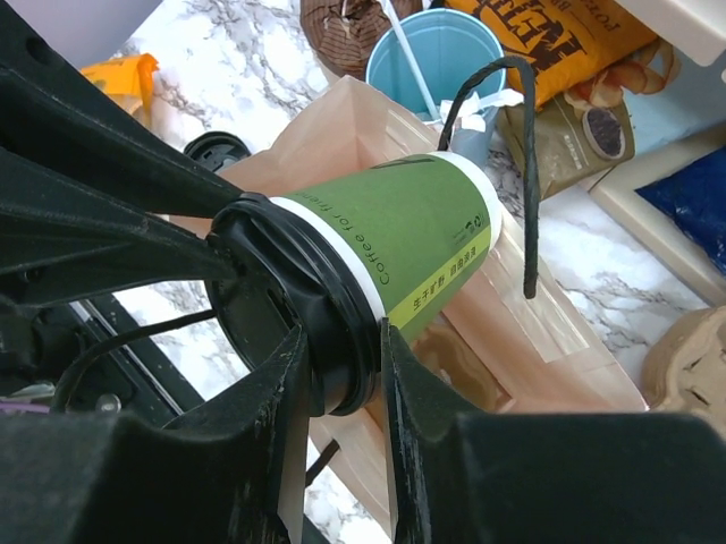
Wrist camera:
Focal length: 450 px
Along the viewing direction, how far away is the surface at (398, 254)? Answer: Roughly 15.6 centimetres
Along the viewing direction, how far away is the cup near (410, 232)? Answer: Roughly 16.3 centimetres
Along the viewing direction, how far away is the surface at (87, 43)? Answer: Roughly 57.3 centimetres
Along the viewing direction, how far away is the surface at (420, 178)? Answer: Roughly 18.5 centimetres
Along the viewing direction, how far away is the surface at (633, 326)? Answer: Roughly 42.5 centimetres
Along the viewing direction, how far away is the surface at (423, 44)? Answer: Roughly 36.8 centimetres
